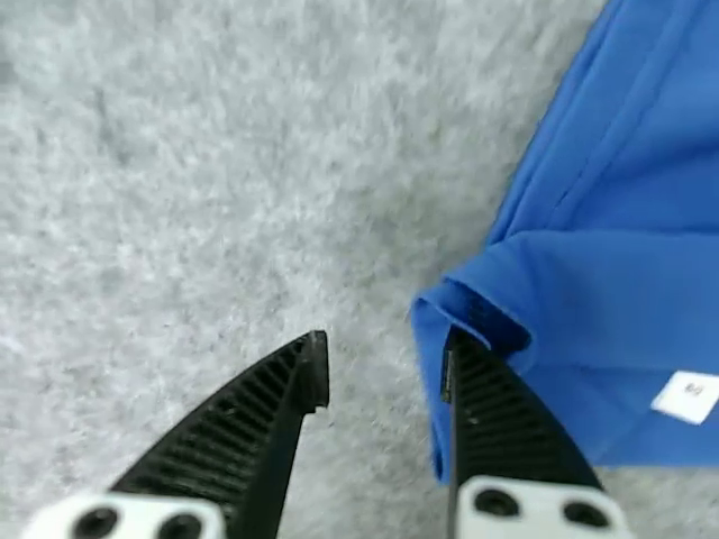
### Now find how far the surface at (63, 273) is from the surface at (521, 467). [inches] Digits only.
4.7

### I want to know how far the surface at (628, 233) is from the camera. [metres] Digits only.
0.125

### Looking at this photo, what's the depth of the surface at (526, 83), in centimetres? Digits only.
12.2

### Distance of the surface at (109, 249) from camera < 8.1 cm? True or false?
false

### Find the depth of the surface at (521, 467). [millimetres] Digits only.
82

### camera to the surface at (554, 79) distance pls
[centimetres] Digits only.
12.2

